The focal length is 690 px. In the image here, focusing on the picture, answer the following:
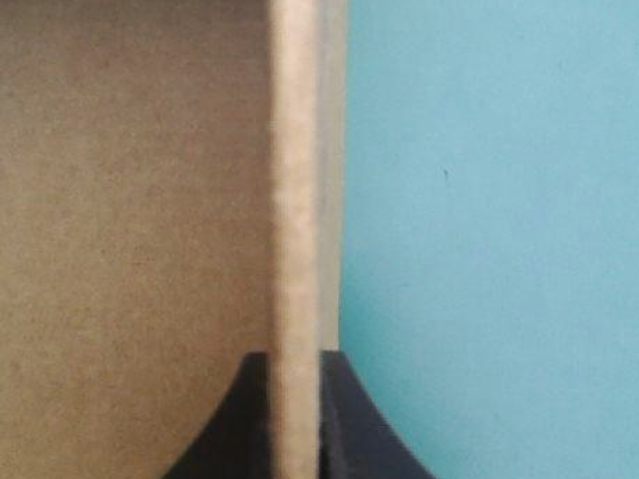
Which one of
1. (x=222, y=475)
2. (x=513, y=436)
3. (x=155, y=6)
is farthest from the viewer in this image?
(x=513, y=436)

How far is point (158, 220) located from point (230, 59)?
4.5cm

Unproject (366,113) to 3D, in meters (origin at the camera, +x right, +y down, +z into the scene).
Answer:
(0.027, -0.071, 0.386)

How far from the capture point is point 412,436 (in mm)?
346

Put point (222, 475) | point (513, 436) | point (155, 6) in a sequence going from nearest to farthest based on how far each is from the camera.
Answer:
point (222, 475) → point (155, 6) → point (513, 436)

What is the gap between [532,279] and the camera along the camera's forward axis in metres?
0.358

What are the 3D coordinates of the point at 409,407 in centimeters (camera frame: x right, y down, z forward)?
(4.5, 8.4, 34.9)

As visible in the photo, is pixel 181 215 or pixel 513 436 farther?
pixel 513 436

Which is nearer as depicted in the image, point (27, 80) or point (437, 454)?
point (27, 80)

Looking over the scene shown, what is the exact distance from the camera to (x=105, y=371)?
18.3 centimetres

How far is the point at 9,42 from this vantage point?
16.9cm

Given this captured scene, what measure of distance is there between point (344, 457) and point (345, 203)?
29.4 cm

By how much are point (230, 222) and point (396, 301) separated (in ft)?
0.660

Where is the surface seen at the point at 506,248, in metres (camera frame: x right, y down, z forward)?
(0.097, 0.005, 0.363)

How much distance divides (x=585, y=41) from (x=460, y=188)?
0.108 m

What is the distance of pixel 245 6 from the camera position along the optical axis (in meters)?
0.166

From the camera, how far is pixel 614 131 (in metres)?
0.371

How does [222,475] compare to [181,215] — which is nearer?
[222,475]

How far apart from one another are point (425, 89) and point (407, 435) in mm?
185

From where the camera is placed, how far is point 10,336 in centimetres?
18.3

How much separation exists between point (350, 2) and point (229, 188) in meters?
0.265

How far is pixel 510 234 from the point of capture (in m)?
0.364

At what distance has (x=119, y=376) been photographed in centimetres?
18.3
